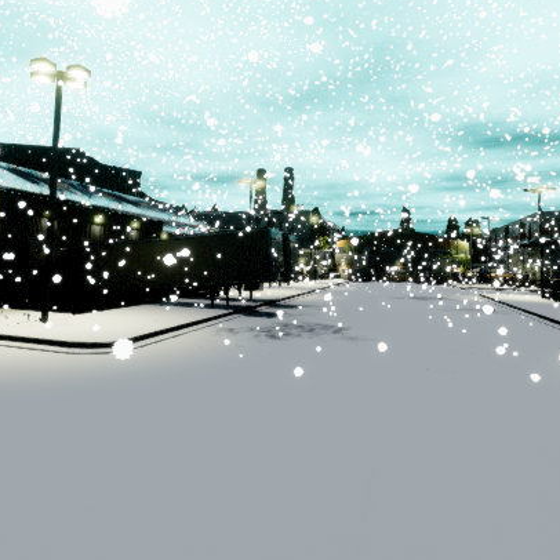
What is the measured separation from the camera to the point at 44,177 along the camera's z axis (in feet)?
82.9

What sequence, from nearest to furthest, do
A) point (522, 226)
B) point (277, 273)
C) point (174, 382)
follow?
point (174, 382), point (277, 273), point (522, 226)

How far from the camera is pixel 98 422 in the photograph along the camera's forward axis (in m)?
7.42

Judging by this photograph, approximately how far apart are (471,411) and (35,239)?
88.3 feet

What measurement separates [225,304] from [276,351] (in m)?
12.6

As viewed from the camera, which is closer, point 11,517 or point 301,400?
point 11,517

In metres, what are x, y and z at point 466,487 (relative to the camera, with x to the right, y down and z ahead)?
(2.26, 2.51, 6.08)

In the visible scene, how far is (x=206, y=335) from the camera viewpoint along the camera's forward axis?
16524 mm

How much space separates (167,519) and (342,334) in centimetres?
1381

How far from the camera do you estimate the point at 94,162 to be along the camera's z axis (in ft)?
104

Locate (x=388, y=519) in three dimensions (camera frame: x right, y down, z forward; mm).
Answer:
(1114, 2510, 5210)

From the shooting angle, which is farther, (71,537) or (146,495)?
(146,495)

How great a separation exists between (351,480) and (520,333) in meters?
17.4

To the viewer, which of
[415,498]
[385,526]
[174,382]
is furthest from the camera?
[174,382]

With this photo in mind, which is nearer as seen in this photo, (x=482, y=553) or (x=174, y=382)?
(x=482, y=553)

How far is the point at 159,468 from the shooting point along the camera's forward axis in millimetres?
5984

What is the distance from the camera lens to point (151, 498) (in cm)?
525

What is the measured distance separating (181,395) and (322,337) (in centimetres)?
888

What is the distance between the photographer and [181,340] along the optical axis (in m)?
15.4

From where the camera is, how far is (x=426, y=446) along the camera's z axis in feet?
24.0

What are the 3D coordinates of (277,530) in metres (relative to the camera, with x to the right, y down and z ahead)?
(-0.06, 2.49, 4.84)

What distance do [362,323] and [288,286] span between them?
94.5 ft

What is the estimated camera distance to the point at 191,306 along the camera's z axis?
24102 mm
